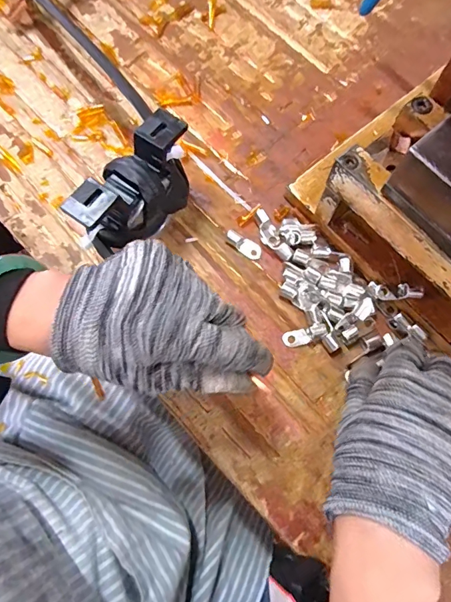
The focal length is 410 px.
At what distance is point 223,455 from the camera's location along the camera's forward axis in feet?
0.94

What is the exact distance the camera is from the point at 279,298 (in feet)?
1.06

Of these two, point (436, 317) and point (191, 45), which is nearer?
point (436, 317)

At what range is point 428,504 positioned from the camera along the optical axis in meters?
0.21

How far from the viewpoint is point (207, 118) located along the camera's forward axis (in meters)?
0.37

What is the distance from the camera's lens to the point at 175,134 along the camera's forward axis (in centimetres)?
27.5

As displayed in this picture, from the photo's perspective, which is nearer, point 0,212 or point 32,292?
point 32,292

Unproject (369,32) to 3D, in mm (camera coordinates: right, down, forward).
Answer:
(143, -267, 405)

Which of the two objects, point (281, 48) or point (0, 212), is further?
point (281, 48)

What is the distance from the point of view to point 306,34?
406 millimetres

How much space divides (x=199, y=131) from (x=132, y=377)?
0.25m

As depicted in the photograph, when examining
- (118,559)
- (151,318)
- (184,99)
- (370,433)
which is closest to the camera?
(151,318)

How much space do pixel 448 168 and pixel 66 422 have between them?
0.38 metres

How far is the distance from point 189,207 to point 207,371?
180mm

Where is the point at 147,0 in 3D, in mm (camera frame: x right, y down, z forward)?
(-80, -306, 416)

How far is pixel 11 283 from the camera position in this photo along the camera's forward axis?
24.1 cm

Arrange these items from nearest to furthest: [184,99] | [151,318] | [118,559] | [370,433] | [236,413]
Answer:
1. [151,318]
2. [370,433]
3. [236,413]
4. [118,559]
5. [184,99]

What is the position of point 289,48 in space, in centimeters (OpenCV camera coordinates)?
(6.3, -24.7, 40.0)

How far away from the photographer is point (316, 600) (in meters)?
0.24

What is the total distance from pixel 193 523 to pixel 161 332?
1.109 feet

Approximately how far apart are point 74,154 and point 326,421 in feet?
1.03

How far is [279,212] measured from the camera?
34.3 centimetres

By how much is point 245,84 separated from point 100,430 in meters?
0.37
